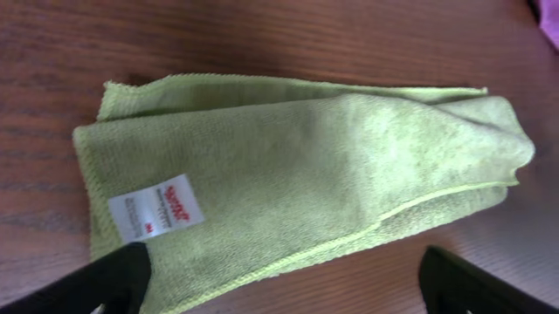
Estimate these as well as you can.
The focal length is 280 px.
Question: What's the remaining forward stroke to the cloth @ (330, 167)?
A: 0.139 m B: 0.075 m
Answer: B

Question: Could you work out how far sideways the hand needs to shift to line up with the cloth @ (330, 167)?
A: 0.029 m to the right B: 0.029 m to the left
Answer: A

Question: Is the pointing axis of your fingers within 0.034 m of the white tag?
A: No B: Yes
Answer: A

Question: How much reach is still needed along the approach axis to get level with the white tag?
A: 0.026 m B: 0.014 m C: 0.008 m
Answer: A

